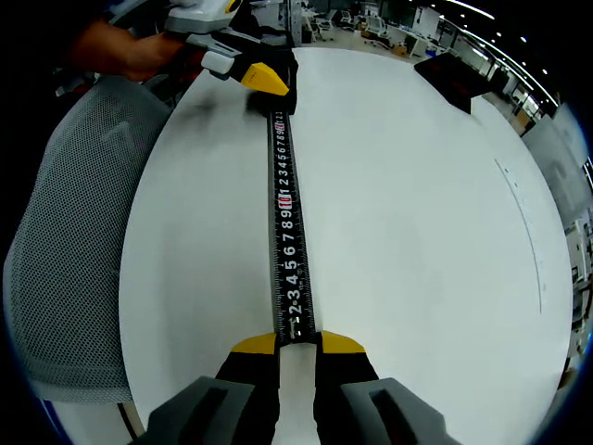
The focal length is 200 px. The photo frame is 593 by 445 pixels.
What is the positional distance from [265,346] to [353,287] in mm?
77

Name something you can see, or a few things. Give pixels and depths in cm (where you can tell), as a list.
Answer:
- grey mesh chair [65, 251]
- blade [285, 233]: 13.8 cm

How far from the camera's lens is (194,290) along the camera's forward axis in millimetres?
134

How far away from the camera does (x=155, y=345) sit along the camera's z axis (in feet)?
0.375

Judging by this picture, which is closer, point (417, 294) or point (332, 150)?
point (417, 294)

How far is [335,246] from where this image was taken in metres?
0.148

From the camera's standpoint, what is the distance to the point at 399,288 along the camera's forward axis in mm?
133

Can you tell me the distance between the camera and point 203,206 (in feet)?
0.537

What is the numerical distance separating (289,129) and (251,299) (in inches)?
6.75

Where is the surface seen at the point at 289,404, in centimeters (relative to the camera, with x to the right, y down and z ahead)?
(-0.7, 12.2, 10.3)

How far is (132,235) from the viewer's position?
152 millimetres

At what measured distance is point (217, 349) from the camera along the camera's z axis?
4.67 inches

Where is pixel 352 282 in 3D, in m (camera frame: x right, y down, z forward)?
(0.039, 0.034, 0.137)

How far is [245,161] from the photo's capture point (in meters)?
0.182

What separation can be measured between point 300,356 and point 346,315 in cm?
4.3

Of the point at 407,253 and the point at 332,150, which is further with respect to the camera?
the point at 332,150

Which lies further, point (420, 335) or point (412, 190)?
point (412, 190)

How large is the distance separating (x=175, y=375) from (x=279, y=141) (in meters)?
0.236
